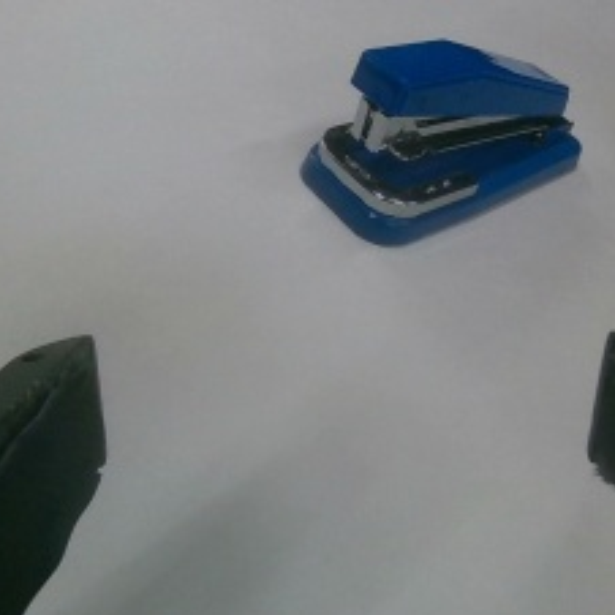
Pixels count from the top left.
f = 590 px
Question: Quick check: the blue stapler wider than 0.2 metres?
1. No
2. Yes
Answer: 1. No

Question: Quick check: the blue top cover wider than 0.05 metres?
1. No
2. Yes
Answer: 1. No

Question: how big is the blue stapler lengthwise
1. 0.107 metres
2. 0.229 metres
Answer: 1. 0.107 metres

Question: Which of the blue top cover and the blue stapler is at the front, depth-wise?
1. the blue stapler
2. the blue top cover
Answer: 2. the blue top cover

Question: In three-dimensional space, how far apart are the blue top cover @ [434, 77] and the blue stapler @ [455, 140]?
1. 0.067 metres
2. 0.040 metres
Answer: 2. 0.040 metres

